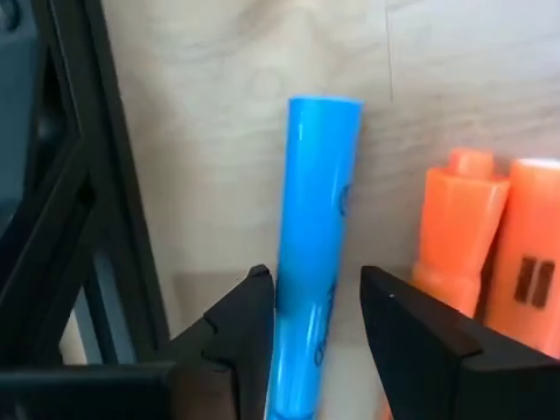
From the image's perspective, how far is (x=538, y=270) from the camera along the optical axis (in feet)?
0.264

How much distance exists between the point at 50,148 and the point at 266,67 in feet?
0.203

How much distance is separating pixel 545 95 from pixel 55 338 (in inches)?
5.14

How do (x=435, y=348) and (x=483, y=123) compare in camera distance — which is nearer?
(x=435, y=348)

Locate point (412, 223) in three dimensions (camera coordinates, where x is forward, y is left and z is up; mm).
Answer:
(106, -37, -4)

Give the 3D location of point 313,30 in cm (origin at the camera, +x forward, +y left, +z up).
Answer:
(10.1, -0.9, 4.8)

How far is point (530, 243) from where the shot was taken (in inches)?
3.18

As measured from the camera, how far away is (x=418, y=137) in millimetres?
100

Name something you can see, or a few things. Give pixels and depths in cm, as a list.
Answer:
- orange marker (456, 233): 8.5 cm
- blue marker (317, 222): 9.4 cm

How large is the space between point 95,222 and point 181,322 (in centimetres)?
5.4

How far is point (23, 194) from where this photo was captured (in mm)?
86

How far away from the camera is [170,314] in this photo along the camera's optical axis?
141 mm

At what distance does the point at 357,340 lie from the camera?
0.393 feet

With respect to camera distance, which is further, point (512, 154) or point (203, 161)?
point (203, 161)

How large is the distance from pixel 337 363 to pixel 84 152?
10.1 cm

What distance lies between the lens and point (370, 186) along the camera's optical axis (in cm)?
10.7

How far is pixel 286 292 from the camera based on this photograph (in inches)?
4.00
